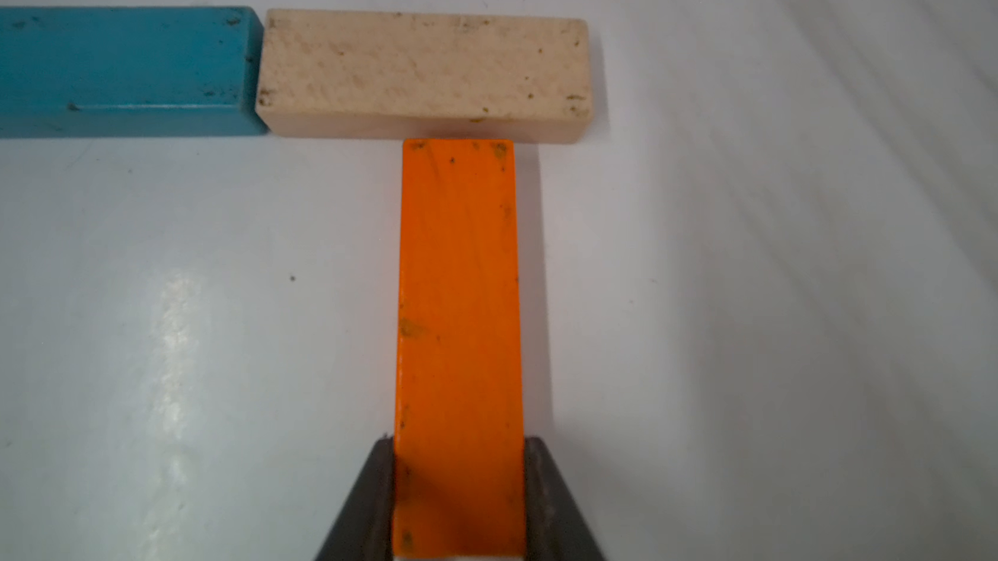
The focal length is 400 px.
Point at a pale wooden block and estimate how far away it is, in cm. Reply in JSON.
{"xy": [359, 75], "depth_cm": 10.5}
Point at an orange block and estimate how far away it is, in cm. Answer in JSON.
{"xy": [458, 440], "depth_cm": 8.7}
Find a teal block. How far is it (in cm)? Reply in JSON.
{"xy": [3, 72], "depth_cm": 10.1}
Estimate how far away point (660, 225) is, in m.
0.114
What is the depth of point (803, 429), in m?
0.104
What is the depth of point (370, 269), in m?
0.108
